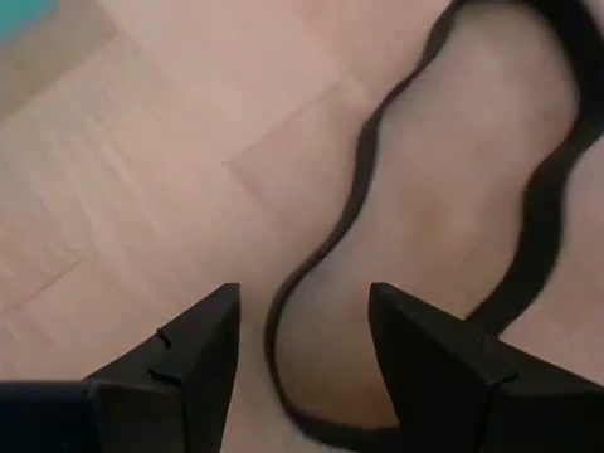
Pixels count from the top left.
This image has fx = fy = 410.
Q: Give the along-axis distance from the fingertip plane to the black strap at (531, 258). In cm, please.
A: 1.3
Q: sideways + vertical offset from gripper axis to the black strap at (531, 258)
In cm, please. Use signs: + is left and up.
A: (-6.8, +0.6)
